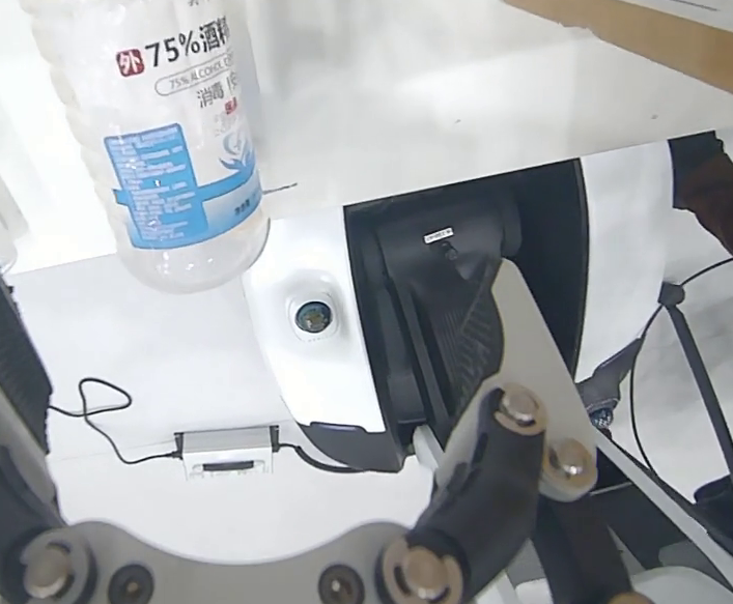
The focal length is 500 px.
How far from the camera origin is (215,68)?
0.15 m

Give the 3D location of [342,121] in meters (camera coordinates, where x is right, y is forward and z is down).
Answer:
(-0.010, 0.226, -0.083)

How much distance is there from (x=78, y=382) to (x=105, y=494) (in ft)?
1.61

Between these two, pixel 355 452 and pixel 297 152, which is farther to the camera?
pixel 355 452

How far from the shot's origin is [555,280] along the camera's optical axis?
0.77 meters

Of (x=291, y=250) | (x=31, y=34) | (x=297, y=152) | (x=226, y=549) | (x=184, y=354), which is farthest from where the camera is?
(x=226, y=549)

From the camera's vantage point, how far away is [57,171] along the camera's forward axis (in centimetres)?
20.3

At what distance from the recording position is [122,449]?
1289 mm

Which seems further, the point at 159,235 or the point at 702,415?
the point at 702,415

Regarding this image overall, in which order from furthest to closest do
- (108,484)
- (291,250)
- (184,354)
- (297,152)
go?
(108,484) → (184,354) → (291,250) → (297,152)

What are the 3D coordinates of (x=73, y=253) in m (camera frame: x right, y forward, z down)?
(-0.152, 0.233, -0.024)

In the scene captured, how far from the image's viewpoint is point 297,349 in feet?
2.29

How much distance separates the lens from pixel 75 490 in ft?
4.47

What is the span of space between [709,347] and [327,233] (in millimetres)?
1411

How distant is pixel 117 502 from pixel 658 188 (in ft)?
5.02

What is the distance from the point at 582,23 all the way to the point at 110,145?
0.511 ft

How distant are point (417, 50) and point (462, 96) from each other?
0.03 meters

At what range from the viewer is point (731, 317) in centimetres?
153.0

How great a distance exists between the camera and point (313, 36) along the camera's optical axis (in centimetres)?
19.7

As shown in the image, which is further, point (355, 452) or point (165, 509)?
point (165, 509)

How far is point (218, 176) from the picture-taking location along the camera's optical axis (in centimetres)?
16.4

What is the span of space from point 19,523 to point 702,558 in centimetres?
70.1

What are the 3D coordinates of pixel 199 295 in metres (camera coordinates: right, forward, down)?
(-0.347, 1.015, -0.009)
